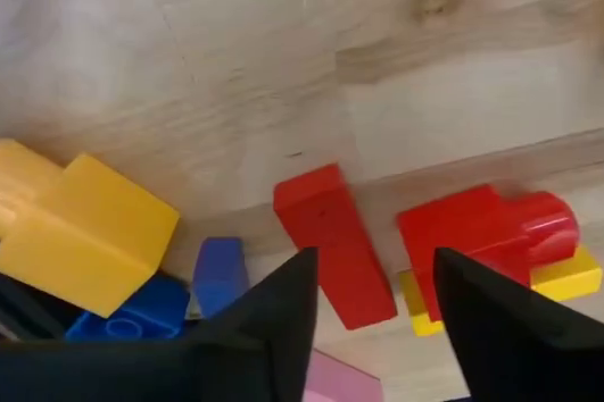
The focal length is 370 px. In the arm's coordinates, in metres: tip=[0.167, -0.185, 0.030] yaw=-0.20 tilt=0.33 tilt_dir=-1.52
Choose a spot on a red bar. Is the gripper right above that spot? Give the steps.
Red bar: at (334, 245)
Where the gripper would land: (362, 218)
Gap right in the image ≈ -0.010 m
Gap up in the image ≈ -0.011 m
Image right, in the arm's axes = (cos(yaw), sin(yaw)) = (cos(-0.20), sin(-0.20)) = (0.980, -0.199)
Image up, in the arm's axes = (-sin(yaw), cos(yaw)) = (0.199, 0.980)
Move = gap right × image right + gap up × image up = -0.010 × (0.980, -0.199) + (-0.011) × (0.199, 0.980) = (-0.012, -0.009) m
New position = tip + move = (0.167, -0.185) + (-0.012, -0.009) = (0.155, -0.194) m
Length of the move = √((-0.012)² + (-0.009)²) = 0.015 m
Lined up (within 0.02 m)? 0.015 < 0.02, so yes
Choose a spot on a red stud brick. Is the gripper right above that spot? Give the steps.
Red stud brick: at (489, 234)
Where the gripper would land: (362, 218)
Gap right in the image ≈ 0.043 m
Gap up in the image ≈ -0.006 m
Image right, in the arm's axes = (cos(yaw), sin(yaw)) = (cos(-0.20), sin(-0.20)) = (0.980, -0.199)
Image up, in the arm's axes = (-sin(yaw), cos(yaw)) = (0.199, 0.980)
Move = gap right × image right + gap up × image up = 0.043 × (0.980, -0.199) + (-0.006) × (0.199, 0.980) = (0.041, -0.014) m
New position = tip + move = (0.167, -0.185) + (0.041, -0.014) = (0.208, -0.199) m
Length of the move = √(0.041² + (-0.014)²) = 0.043 m
Lined up (within 0.02 m)? 0.043 ≥ 0.02, so no
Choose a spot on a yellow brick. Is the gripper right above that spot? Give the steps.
Yellow brick: at (569, 276)
Where the gripper would land: (362, 218)
Gap right in the image ≈ 0.079 m
Gap up in the image ≈ -0.028 m
Image right, in the arm's axes = (cos(yaw), sin(yaw)) = (cos(-0.20), sin(-0.20)) = (0.980, -0.199)
Image up, in the arm's axes = (-sin(yaw), cos(yaw)) = (0.199, 0.980)
Move = gap right × image right + gap up × image up = 0.079 × (0.980, -0.199) + (-0.028) × (0.199, 0.980) = (0.072, -0.043) m
New position = tip + move = (0.167, -0.185) + (0.072, -0.043) = (0.239, -0.228) m
Length of the move = √(0.072² + (-0.043)²) = 0.084 m
Lined up (within 0.02 m)? 0.084 ≥ 0.02, so no
